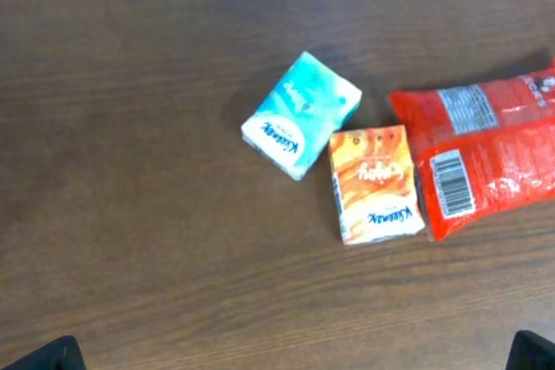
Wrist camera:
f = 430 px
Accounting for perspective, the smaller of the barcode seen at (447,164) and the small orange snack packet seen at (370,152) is the barcode.
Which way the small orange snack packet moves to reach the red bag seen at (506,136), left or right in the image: right.
